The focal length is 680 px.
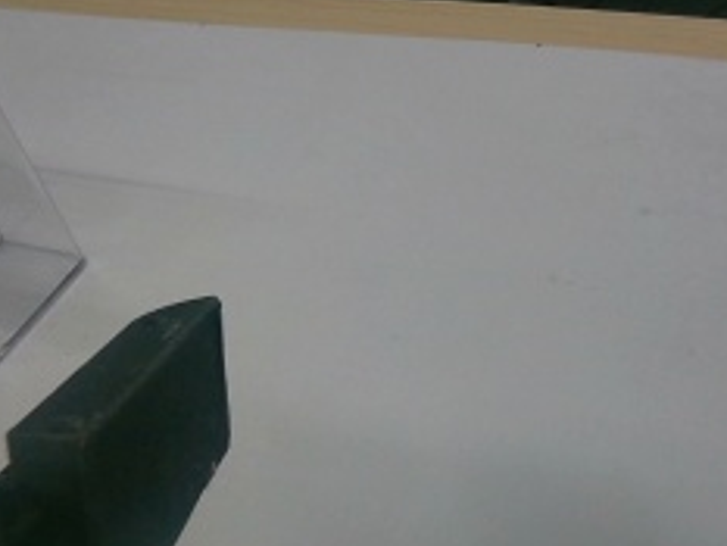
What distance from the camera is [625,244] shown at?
241mm

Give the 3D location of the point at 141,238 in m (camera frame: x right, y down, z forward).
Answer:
(-0.087, -0.013, 0.278)

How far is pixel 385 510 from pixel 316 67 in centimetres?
24.9

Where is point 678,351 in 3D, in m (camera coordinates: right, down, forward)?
(0.100, 0.025, 0.206)

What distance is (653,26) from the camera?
1.270 ft

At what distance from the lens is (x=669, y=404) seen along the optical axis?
193 millimetres

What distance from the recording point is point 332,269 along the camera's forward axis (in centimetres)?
25.2

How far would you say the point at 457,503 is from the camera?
181mm

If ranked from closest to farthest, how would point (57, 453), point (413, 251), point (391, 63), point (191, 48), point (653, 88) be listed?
point (57, 453), point (413, 251), point (653, 88), point (391, 63), point (191, 48)

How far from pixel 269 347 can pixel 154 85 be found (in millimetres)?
201

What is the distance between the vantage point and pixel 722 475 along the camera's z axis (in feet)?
0.576

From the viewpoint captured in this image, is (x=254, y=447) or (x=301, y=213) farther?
(x=301, y=213)

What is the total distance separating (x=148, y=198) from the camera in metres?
0.297

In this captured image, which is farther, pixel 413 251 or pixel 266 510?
pixel 413 251

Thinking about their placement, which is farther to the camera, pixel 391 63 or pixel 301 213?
pixel 391 63

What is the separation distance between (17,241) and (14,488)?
0.650 feet

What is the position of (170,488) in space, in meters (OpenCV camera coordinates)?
(-0.023, 0.026, 0.082)

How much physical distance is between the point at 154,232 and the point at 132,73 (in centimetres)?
14.1

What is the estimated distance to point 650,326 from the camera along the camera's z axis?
0.214m

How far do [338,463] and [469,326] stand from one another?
64 mm

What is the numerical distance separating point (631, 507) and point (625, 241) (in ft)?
0.343

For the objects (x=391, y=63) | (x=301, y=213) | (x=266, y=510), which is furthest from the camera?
(x=391, y=63)

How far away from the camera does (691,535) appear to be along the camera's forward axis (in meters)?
0.166
